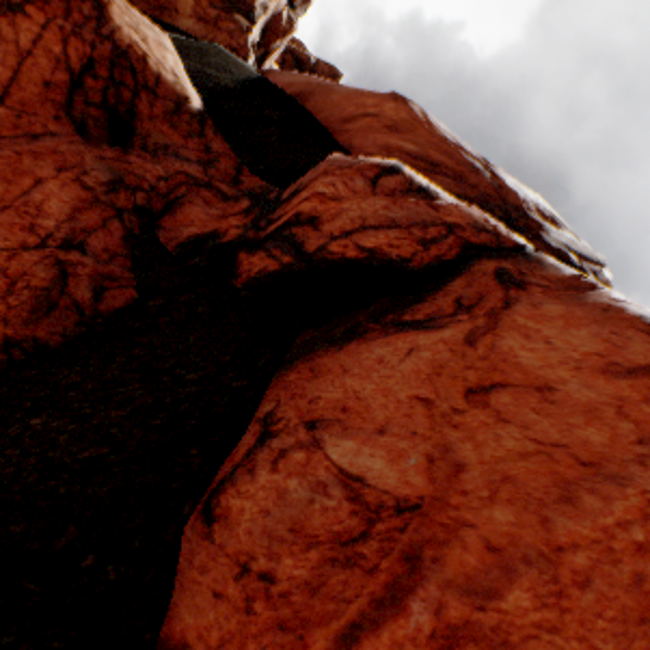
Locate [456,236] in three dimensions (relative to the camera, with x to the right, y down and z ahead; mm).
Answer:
(1038, -687, 5703)

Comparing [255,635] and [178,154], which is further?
[178,154]

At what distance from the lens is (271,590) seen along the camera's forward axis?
362 cm

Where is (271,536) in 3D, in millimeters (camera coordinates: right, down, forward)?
(-316, 1225, 3873)

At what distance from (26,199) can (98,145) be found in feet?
3.86

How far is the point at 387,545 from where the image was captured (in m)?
3.56

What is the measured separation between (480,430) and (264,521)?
1369 mm

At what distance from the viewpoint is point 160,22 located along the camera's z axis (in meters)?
18.3

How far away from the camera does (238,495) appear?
13.7 feet

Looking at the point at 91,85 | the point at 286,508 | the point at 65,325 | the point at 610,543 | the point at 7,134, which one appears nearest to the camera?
the point at 610,543

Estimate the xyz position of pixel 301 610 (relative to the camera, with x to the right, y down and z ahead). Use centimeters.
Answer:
(-13, 149, 347)

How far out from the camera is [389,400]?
4534 millimetres

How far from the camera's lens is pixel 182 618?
12.5ft

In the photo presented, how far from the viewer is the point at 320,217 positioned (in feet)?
19.8

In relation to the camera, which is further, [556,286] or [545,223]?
[545,223]

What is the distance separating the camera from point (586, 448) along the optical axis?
3.83m

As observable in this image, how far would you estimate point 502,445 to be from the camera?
3.90 meters

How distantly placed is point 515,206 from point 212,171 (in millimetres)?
4872

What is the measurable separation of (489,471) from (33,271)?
3.61 meters

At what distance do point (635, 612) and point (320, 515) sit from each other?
5.33ft

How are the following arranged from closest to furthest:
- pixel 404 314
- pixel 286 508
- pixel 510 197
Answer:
pixel 286 508 < pixel 404 314 < pixel 510 197

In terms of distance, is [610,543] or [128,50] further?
[128,50]

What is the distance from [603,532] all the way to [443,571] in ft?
2.61
